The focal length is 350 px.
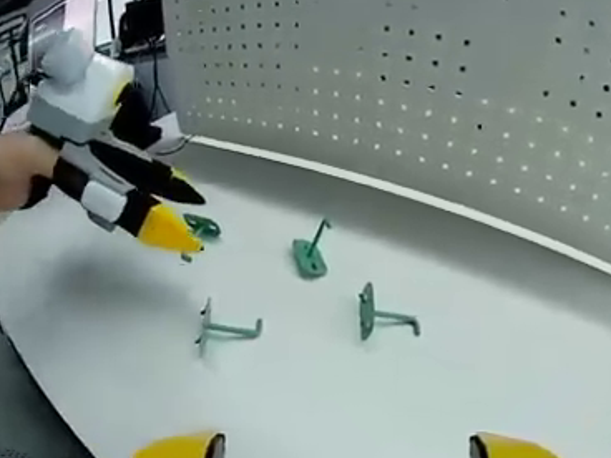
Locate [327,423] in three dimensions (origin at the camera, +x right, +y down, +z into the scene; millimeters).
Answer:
(11, 115, 185)

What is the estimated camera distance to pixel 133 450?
0.558ft

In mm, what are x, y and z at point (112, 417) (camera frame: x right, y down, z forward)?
(-137, 122, 188)

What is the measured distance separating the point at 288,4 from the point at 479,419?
41.6 cm

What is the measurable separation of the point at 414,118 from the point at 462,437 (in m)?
0.285

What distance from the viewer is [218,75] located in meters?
0.437

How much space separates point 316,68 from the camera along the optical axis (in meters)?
0.357

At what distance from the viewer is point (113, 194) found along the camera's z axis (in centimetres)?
21.5

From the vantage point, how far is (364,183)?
0.401 metres

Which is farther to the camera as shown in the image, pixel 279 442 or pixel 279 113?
pixel 279 113

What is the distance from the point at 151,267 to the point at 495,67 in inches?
14.09

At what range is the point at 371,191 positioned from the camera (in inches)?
15.30

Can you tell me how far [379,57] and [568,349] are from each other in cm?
31.2

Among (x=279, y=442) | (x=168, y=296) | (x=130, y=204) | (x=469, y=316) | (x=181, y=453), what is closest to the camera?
(x=181, y=453)

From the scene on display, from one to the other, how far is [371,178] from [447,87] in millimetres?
143

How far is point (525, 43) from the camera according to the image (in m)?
0.223

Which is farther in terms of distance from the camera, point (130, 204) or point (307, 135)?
point (307, 135)

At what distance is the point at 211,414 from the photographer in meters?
0.193

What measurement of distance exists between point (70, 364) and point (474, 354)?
31.2 centimetres

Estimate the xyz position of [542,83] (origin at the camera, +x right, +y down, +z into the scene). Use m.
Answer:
(0.196, -0.133, 0.233)

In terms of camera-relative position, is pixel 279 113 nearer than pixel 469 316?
No

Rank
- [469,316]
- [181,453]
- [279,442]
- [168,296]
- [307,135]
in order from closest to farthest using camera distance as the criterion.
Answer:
[181,453] → [279,442] → [469,316] → [168,296] → [307,135]

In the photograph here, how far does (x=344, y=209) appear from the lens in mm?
361
